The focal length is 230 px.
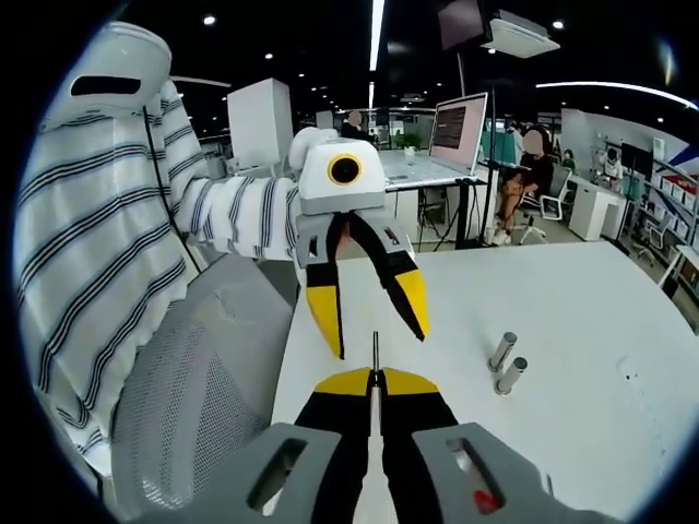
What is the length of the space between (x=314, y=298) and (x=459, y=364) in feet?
0.830

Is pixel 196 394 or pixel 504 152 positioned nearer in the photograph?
pixel 196 394

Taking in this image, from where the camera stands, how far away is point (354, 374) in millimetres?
101

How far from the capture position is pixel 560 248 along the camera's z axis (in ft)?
1.773

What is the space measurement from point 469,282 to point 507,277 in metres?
0.101

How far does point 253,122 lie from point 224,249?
14.597 ft

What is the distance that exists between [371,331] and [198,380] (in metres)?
0.272

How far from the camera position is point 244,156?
364.3cm

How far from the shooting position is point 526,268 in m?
0.474

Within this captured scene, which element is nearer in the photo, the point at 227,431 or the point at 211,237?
the point at 227,431

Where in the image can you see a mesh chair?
[187, 382]

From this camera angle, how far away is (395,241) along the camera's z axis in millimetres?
184

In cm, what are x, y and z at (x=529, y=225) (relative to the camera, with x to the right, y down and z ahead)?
(182.7, -47.5, 207.7)

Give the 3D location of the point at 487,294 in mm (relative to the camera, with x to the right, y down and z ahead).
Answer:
(244, 51, 413)

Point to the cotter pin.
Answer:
[374,354]

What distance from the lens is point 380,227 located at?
19.4 cm

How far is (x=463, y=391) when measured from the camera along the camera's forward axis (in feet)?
0.836

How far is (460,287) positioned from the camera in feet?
1.446

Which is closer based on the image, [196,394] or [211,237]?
[196,394]
